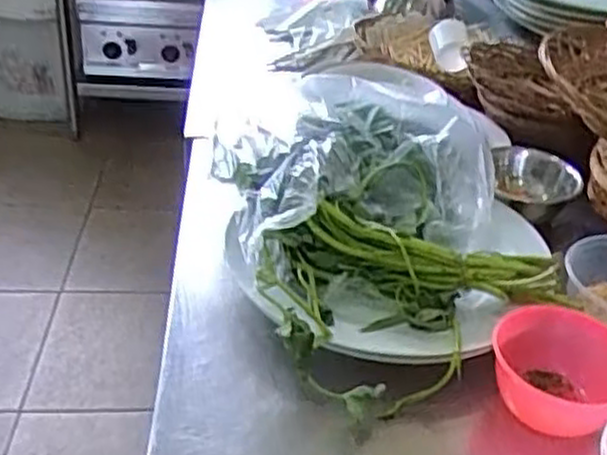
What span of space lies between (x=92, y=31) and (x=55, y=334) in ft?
3.46

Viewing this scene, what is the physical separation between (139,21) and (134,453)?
1.38 meters

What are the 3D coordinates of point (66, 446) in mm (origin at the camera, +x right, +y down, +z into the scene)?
(-461, 430, 1615)

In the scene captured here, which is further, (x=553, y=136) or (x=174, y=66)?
(x=174, y=66)

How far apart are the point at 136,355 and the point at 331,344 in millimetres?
1313

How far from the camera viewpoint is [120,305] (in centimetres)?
196.9

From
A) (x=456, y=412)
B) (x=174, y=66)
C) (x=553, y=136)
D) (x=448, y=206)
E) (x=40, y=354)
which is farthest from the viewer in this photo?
(x=174, y=66)

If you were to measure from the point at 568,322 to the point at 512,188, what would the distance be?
24.6cm

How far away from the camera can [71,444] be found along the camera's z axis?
5.309ft

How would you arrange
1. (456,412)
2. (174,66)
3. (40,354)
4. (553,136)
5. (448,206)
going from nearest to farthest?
(456,412) → (448,206) → (553,136) → (40,354) → (174,66)

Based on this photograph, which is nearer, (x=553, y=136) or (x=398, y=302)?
(x=398, y=302)

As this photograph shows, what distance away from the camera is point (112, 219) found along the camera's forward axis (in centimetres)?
245.5

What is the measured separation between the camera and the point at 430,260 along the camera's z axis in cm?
62.3

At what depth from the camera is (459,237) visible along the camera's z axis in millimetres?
641

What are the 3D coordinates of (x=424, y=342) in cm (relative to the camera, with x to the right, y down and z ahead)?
(8.9, 8.4, 57.9)

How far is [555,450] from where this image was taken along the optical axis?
0.55 metres

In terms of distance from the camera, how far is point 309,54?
1.09 metres

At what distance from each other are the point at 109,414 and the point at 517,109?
1.12 m

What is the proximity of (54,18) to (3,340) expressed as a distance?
115.3 centimetres

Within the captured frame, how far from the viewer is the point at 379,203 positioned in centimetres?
71.4

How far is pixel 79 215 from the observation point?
96.05 inches

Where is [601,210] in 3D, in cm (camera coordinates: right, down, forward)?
(29.5, -1.7, 76.7)

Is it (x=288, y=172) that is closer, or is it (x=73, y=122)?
(x=288, y=172)
